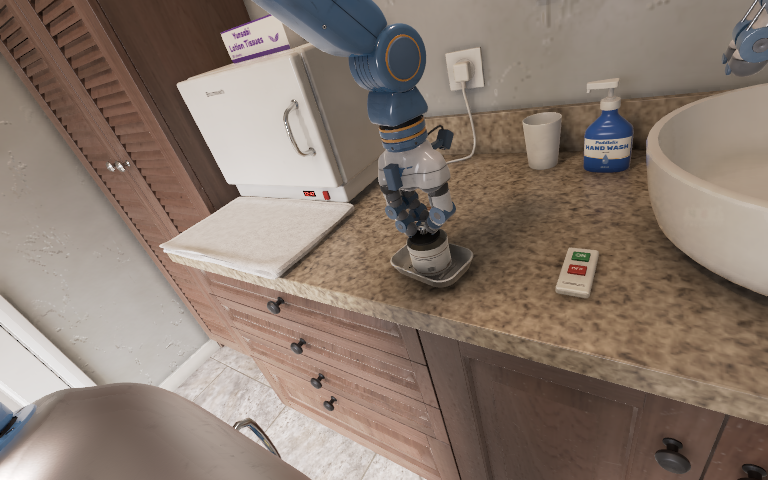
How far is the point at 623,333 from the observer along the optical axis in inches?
16.36

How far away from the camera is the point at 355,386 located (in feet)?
2.92

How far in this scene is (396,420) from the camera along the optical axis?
871 millimetres

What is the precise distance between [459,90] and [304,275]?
0.57 meters

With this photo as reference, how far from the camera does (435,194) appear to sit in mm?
481

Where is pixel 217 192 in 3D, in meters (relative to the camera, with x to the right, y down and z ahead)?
(-0.475, -0.136, 1.055)

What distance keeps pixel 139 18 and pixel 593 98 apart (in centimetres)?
102.1

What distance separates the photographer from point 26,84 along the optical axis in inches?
47.11

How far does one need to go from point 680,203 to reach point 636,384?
7.99 inches

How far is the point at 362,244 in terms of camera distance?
2.347ft

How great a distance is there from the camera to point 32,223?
1267 mm

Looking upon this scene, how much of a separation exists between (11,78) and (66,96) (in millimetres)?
254

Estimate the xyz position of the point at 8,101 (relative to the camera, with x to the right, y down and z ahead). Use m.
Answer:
(-1.208, -0.445, 1.189)

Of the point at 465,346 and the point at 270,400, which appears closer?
the point at 465,346

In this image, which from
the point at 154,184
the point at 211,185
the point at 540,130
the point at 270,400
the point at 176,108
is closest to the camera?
the point at 540,130

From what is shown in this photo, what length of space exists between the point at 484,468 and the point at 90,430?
760 millimetres

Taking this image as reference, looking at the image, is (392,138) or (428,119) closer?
(392,138)

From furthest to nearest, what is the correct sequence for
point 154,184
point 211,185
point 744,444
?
point 154,184 > point 211,185 > point 744,444

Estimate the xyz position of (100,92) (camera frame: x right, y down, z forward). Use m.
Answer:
(-0.752, -0.391, 0.981)

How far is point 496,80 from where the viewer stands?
0.83 metres

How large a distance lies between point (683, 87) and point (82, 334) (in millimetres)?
1963

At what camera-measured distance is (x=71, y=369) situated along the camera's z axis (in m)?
1.39

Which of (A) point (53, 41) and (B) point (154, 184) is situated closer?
(A) point (53, 41)
